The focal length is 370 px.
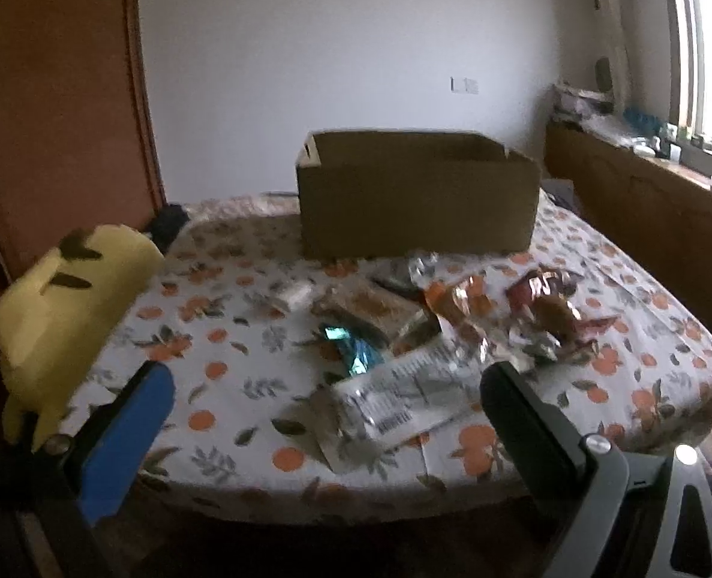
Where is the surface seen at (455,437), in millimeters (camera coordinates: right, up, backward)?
(71, -106, -241)

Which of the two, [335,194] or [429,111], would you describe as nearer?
[335,194]

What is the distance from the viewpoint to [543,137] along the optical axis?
2051mm

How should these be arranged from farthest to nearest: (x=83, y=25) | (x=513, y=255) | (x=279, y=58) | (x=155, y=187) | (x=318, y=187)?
(x=279, y=58) > (x=155, y=187) > (x=83, y=25) > (x=513, y=255) > (x=318, y=187)

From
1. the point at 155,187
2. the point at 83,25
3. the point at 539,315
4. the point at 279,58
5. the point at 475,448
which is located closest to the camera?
the point at 475,448

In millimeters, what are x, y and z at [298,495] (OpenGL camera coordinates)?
(-34, -132, -206)

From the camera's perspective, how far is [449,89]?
189.5 cm

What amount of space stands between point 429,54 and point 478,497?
217.3 cm

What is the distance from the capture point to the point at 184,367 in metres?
0.30

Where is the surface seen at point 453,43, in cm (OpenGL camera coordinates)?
(59.9, 139.9, -173.7)

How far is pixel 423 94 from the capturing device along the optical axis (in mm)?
1908

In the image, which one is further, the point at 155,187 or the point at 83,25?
the point at 155,187

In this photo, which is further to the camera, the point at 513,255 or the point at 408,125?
the point at 408,125

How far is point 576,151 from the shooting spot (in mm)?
1761

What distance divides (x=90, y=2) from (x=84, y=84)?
10.15 inches

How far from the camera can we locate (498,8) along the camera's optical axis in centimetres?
160.6

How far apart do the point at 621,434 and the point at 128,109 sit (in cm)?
130.4

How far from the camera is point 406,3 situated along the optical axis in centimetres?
159.9

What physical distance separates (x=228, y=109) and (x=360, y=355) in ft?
6.74

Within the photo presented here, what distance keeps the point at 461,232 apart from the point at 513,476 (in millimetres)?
314

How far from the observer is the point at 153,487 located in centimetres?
20.3

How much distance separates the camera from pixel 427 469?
22.1 centimetres

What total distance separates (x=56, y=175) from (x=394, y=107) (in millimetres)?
1811
